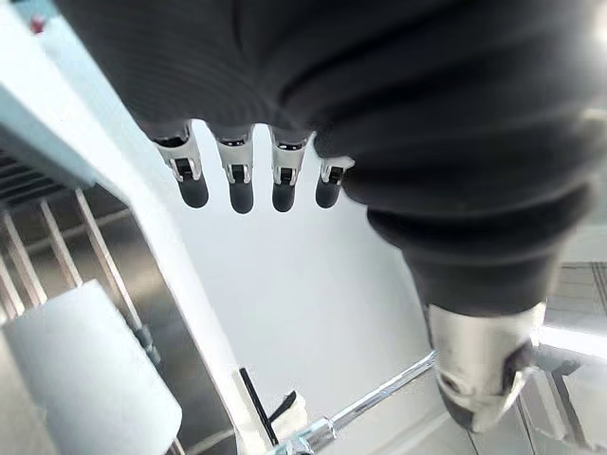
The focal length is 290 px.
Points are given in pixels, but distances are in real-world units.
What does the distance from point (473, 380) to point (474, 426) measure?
0.04m

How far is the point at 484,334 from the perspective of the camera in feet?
0.29

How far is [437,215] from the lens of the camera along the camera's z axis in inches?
2.56

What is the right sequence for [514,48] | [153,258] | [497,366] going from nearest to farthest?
[514,48], [497,366], [153,258]

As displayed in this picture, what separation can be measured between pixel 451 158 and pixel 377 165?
0.02 m

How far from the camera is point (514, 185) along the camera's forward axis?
0.06 m

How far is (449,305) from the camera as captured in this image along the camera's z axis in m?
0.09

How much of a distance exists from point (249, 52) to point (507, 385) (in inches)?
5.49

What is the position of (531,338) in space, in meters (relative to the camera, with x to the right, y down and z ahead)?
(0.071, 0.034, 0.093)

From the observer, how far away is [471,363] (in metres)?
0.10

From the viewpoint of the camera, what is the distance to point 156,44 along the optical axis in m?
0.06

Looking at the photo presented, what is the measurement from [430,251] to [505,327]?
41 millimetres

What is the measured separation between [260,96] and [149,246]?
414mm

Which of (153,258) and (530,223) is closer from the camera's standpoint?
(530,223)

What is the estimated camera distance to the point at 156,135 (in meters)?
0.09

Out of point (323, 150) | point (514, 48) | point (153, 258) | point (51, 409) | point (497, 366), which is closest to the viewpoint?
point (514, 48)

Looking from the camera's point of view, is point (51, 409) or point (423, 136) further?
point (51, 409)

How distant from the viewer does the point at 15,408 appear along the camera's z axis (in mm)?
126

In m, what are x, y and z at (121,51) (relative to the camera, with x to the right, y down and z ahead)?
(-0.041, -0.040, 0.062)

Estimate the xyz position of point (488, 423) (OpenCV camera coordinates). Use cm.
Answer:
(7.8, 8.3, 12.7)

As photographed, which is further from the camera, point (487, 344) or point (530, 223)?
point (487, 344)

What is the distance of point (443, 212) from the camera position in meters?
0.06

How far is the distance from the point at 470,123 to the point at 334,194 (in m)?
0.12
